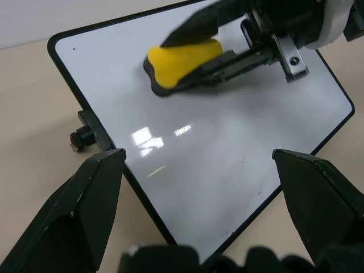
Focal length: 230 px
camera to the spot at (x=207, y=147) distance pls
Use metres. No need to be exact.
0.18 metres
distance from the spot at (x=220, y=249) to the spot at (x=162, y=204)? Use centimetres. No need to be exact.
6 centimetres
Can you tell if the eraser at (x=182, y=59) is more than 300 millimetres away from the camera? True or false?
False
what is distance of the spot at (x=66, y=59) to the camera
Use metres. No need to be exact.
0.16 metres
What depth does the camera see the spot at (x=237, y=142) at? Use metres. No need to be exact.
0.20 metres
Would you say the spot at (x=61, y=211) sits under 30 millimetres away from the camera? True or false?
False
